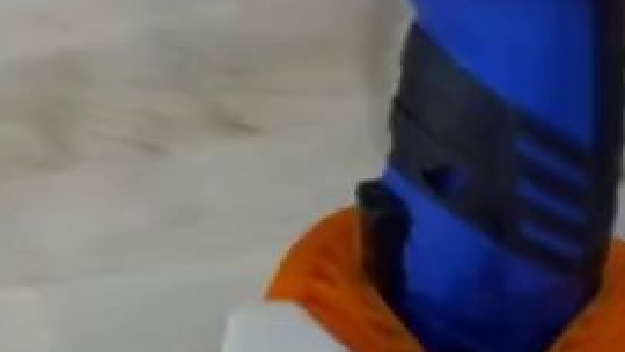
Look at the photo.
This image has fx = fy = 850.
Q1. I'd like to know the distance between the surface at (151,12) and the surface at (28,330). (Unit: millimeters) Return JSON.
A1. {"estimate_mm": 155}

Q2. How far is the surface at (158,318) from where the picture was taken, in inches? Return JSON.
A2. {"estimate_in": 15.1}

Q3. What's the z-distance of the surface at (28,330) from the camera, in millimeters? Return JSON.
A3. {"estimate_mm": 403}

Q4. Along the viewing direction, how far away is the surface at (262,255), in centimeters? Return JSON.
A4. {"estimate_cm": 36.4}

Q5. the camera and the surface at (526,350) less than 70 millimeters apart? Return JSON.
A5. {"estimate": false}

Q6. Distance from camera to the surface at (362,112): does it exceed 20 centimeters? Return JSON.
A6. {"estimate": true}

